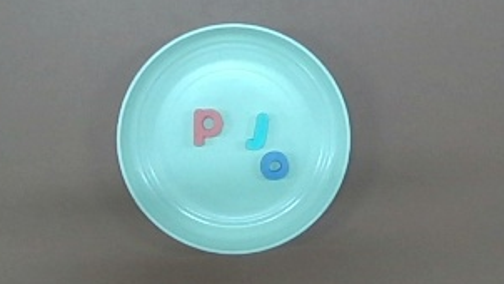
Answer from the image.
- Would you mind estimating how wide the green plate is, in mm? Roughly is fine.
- 197 mm
